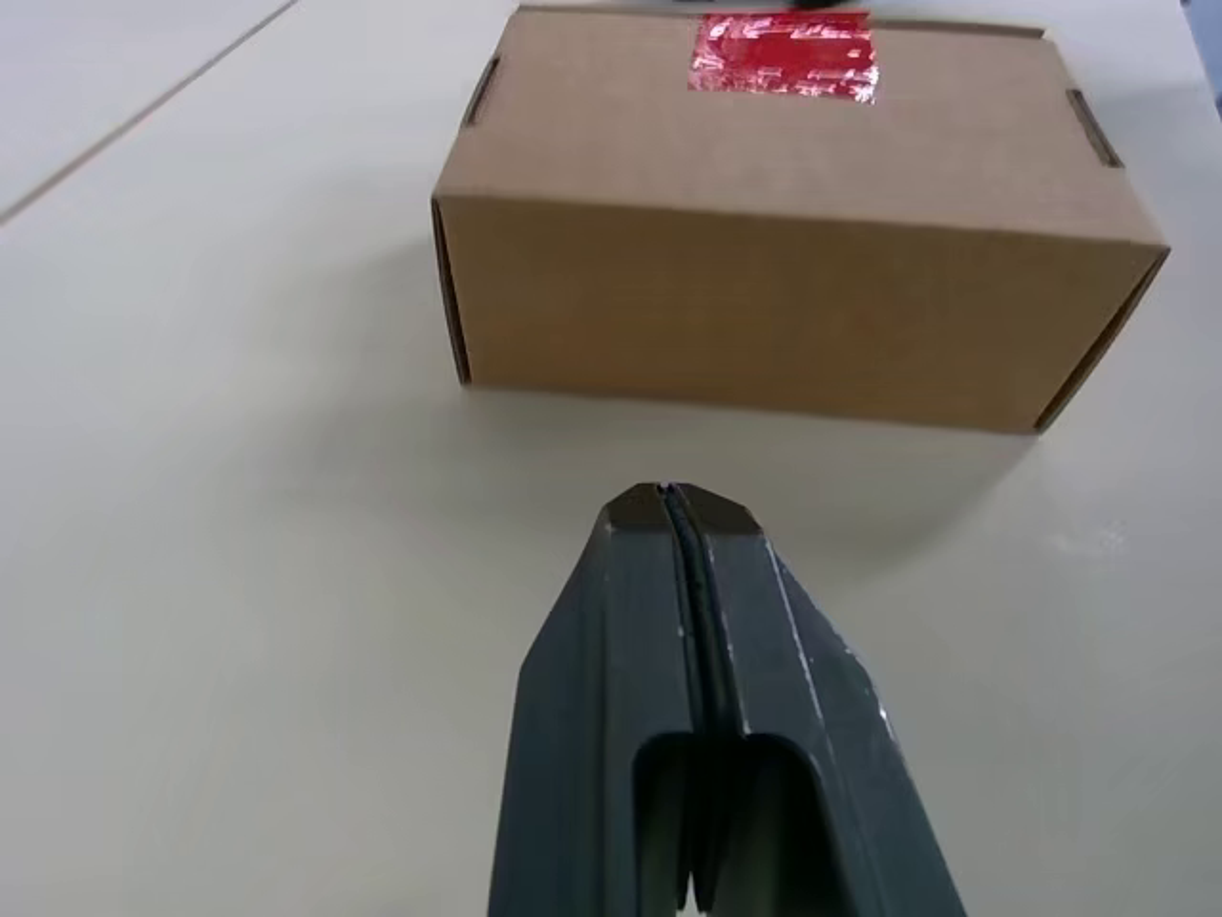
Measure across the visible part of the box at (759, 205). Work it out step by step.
Physical size ≈ 15.6 cm
Opposite edges: (439, 177), (1164, 242)
Apparent size = √((1164 − 439)² + (242 − 177)²) = 728 px
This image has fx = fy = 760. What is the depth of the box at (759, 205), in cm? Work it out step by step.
Depth = focal length × physical size / apparent size = 760 × 15.6 / 728 = 16.3 cm
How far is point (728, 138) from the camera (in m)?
0.177
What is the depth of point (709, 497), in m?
0.085
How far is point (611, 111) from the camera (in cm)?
18.5
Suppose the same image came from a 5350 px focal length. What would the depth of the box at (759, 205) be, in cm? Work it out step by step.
Depth = focal length × physical size / apparent size = 5350 × 15.6 / 728 = 114.6 cm
